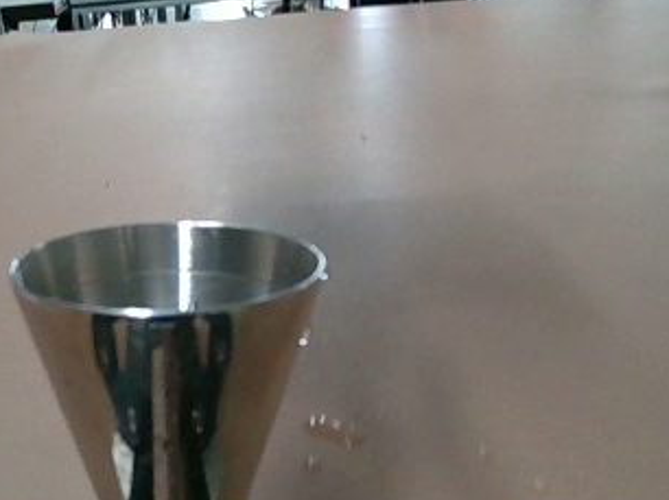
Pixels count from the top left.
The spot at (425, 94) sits 0.85 metres from the camera.
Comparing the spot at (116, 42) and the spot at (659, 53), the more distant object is the spot at (116, 42).
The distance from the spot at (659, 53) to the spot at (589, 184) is 0.40 metres.
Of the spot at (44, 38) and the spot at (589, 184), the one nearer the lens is the spot at (589, 184).
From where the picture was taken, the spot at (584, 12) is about 1.17 metres away.
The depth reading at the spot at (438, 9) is 1.25 metres.
